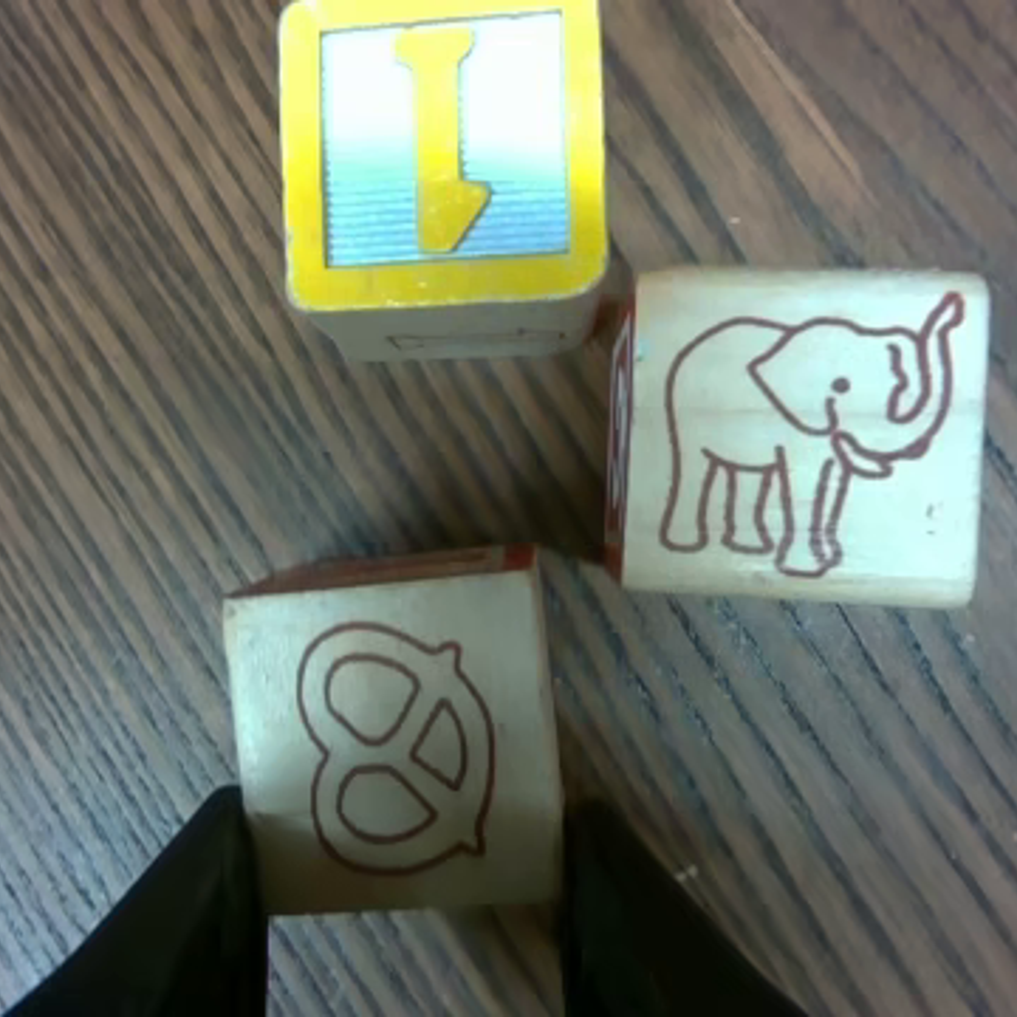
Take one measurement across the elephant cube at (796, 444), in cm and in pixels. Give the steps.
True size ≈ 2.8 cm
Opposite edges: (788, 597), (805, 276)
Size in the image = √((805 - 788)² + (597 - 276)²) = 321 px
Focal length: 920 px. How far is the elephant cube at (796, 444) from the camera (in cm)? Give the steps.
Distance = focal length · true size / size in the image = 920 · 2.8 / 321 = 8.0 cm
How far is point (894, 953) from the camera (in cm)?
10.7
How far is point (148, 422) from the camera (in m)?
0.117
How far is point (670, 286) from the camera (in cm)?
8.1
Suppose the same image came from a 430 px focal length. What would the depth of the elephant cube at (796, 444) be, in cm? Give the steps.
Distance = focal length · true size / size in the image = 430 · 2.8 / 321 = 3.8 cm
